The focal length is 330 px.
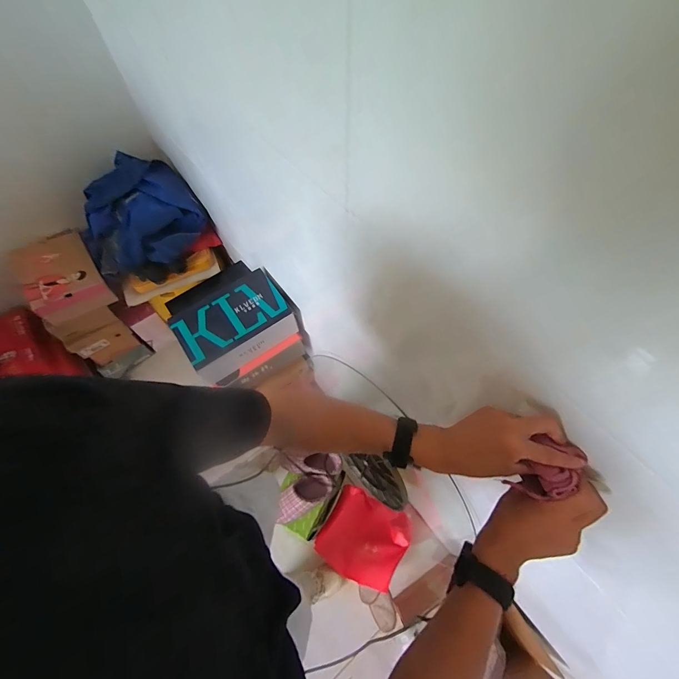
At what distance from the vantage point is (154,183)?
1274 millimetres

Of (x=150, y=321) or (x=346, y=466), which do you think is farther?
(x=150, y=321)

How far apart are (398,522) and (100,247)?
63.67 inches

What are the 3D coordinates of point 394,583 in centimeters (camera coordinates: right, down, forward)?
(21.3, 94.8, 126.6)

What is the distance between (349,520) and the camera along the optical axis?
1355 millimetres

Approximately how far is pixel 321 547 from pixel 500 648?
2.257ft

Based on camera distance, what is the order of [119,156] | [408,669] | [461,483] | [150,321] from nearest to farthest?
[408,669] → [461,483] → [119,156] → [150,321]

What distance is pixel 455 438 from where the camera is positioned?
0.376 m

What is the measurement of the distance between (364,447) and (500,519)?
0.179 m

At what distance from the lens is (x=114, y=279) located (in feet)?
4.300

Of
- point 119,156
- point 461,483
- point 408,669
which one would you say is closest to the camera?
point 408,669

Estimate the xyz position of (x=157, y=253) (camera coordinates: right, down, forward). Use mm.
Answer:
(-716, -340, 1280)

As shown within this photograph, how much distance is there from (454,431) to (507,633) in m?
1.218

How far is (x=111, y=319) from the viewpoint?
58.47 inches

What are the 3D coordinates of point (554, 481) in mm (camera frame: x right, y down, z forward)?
(235, 155, 355)

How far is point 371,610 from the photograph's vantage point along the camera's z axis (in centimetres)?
121.3

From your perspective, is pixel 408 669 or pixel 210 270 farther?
pixel 210 270

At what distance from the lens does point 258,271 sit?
1075 millimetres

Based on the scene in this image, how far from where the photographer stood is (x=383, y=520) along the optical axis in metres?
1.312

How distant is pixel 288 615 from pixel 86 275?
1405 mm

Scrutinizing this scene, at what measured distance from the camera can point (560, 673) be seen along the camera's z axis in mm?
909

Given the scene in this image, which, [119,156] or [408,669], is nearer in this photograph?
[408,669]

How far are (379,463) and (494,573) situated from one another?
0.661 meters
